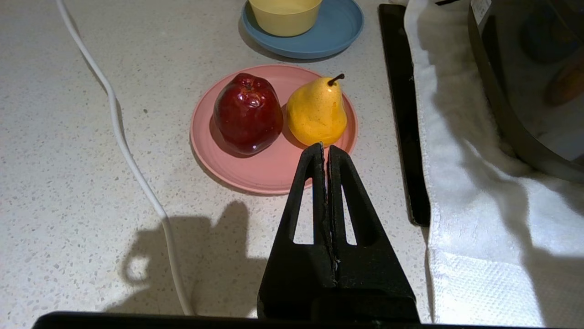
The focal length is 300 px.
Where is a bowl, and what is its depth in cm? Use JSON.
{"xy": [284, 16], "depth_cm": 43.8}
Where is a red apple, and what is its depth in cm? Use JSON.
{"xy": [248, 117], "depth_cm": 29.0}
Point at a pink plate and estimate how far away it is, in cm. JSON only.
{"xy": [260, 172], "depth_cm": 33.4}
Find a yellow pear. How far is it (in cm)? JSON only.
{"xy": [315, 110], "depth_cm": 31.0}
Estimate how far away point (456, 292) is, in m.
0.279
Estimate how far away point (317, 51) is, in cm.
43.4
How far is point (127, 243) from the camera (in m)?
0.289
